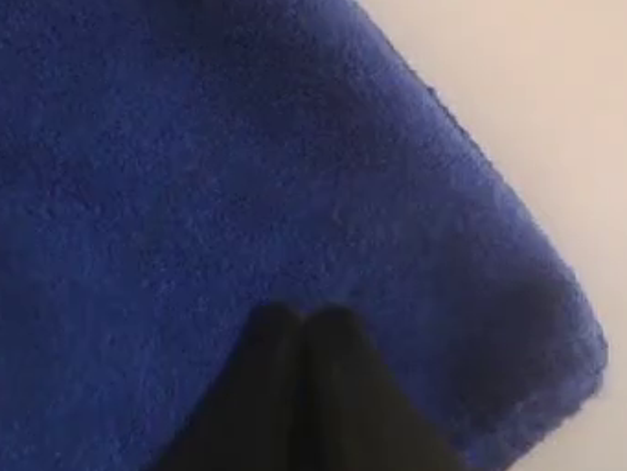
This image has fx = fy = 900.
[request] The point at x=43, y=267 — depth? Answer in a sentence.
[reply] The depth is 15.4 cm.
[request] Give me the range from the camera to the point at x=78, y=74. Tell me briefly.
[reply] Depth: 15.4 cm.
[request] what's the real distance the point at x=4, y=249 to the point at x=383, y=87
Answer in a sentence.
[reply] It comes to 7.0 cm.
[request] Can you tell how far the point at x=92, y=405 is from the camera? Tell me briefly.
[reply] Depth: 15.5 cm.
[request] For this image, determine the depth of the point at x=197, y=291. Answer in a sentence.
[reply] That's 15.7 cm.
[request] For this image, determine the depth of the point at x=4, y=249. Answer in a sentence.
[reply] It's roughly 15.3 cm from the lens.
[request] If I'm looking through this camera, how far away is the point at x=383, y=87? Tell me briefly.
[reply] Looks like 15.5 cm.
